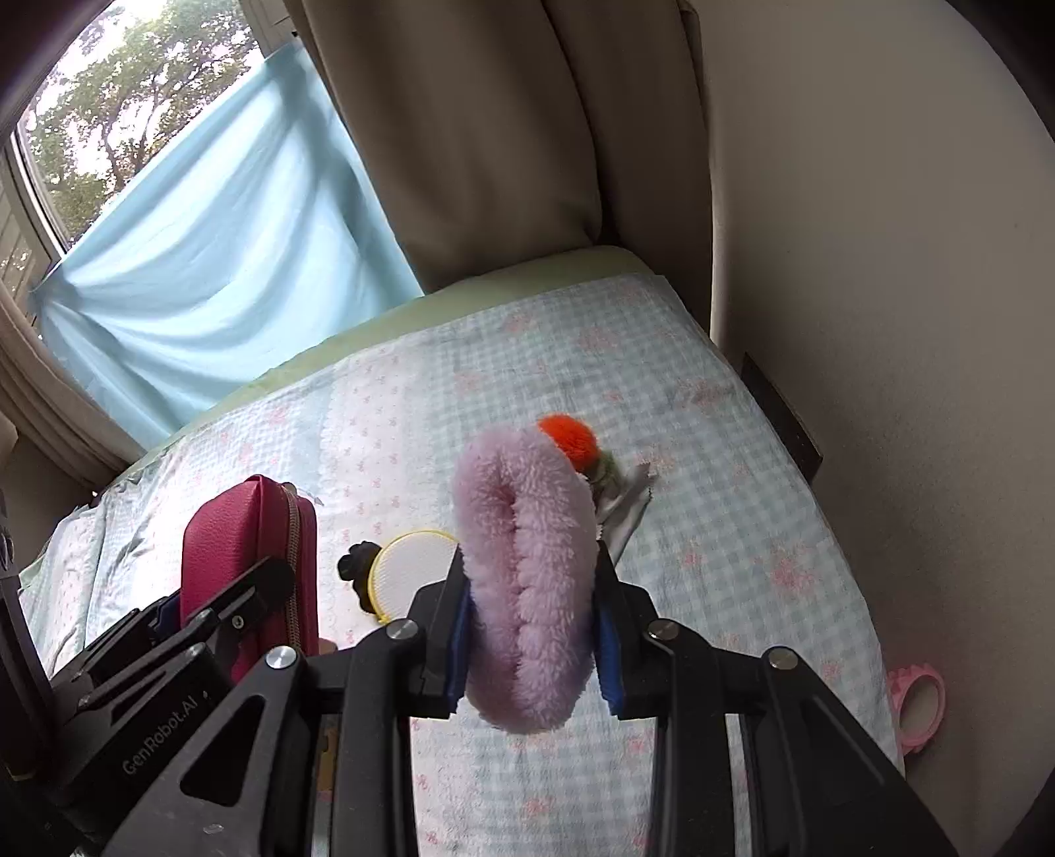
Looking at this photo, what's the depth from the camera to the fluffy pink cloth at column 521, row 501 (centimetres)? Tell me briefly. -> Close to 9.6 cm.
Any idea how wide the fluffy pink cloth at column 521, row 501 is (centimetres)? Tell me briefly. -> 2.9 cm, roughly.
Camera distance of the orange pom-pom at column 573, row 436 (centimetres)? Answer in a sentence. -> That's 36.8 cm.
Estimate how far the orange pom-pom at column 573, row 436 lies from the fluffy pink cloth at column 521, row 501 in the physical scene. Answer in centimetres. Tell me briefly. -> About 27.6 cm.
